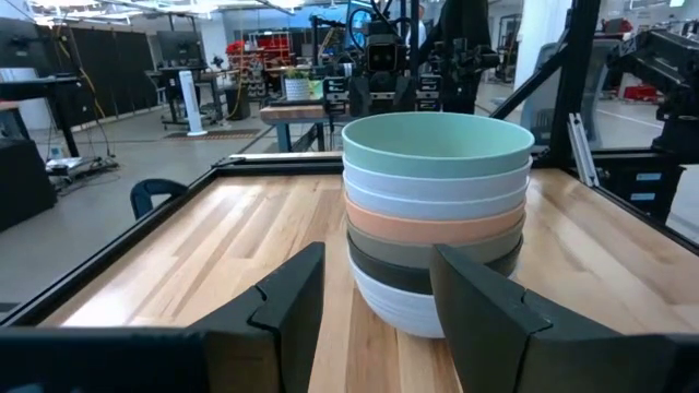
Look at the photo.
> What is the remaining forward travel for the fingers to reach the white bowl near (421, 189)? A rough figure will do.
about 124 millimeters
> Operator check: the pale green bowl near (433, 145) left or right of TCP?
right
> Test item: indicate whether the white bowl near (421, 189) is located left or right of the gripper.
right
